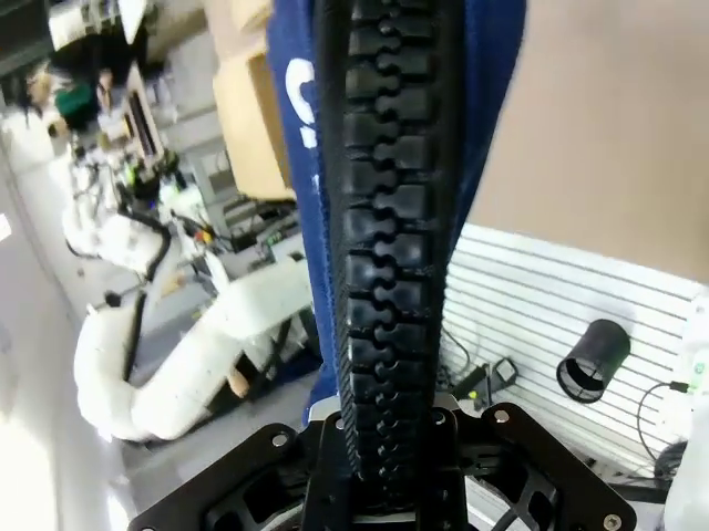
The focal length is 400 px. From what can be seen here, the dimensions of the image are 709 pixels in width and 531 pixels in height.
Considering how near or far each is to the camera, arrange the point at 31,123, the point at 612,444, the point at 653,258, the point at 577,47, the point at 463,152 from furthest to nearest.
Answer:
the point at 31,123, the point at 612,444, the point at 653,258, the point at 577,47, the point at 463,152

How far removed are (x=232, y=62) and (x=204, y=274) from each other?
8.274ft

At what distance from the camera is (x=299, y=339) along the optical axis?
3.318 m

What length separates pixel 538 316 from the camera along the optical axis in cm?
62.8

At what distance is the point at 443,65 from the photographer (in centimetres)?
5.6

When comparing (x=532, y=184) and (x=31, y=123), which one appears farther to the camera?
(x=31, y=123)

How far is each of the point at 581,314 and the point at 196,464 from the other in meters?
4.367

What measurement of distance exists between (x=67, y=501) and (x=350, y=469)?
10.465 feet

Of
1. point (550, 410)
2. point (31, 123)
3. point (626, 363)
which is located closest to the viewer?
point (626, 363)

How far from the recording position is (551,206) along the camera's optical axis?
36.5 cm

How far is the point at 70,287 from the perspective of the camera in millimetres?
4522

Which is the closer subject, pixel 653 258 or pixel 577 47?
pixel 577 47

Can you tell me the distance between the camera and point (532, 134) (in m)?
0.342

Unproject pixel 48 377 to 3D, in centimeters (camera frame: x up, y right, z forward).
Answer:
(-95.3, -281.5, 285.4)

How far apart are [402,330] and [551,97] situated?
33.5 centimetres

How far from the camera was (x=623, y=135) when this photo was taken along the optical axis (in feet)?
0.879

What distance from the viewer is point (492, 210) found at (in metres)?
0.432

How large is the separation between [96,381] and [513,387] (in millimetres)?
851

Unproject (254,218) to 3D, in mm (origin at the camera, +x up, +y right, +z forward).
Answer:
(397, -714, 2789)

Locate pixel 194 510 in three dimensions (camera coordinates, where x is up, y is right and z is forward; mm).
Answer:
(-52, -35, 74)

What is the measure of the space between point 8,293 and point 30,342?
1.611 feet

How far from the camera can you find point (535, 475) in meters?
0.082

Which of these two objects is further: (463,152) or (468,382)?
(468,382)
